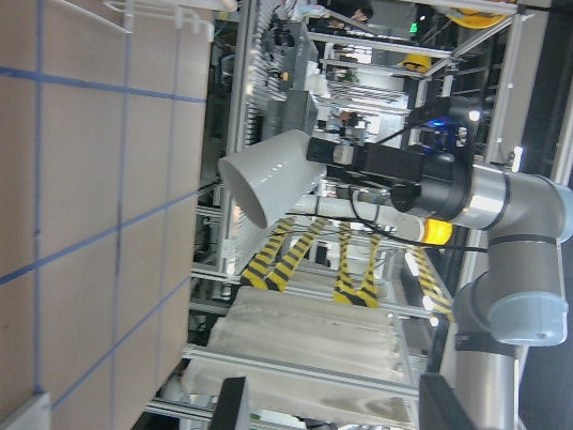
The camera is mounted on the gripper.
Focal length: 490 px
How far is it from the surface at (61, 57) over to the surface at (438, 390) (meters)? Just the number.
0.576
Estimate the camera's range to the surface at (145, 367). Give it in meters. Just the number.
0.957
How far does the surface at (11, 95) sit from the surface at (139, 354) (meters)? Just the number.
0.561
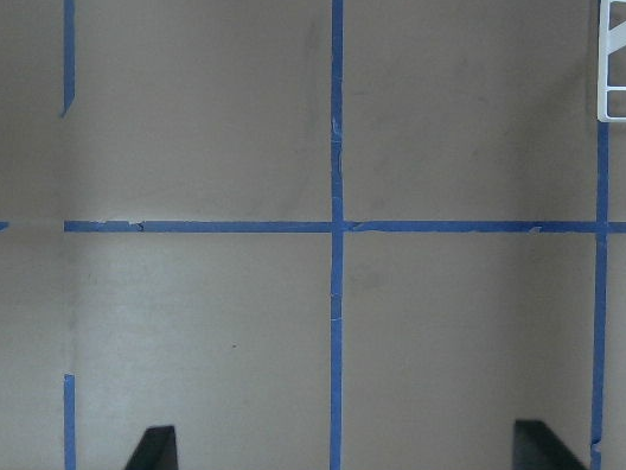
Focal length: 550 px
How far is it from the surface at (27, 121) over to the surface at (459, 412) (meters)? Just the number.
0.476
Estimate the camera's range to the surface at (308, 372). Give it in meters. Just the number.
0.503
How far does the surface at (308, 372) sit from the surface at (365, 249) (meters)? Just the number.
0.124
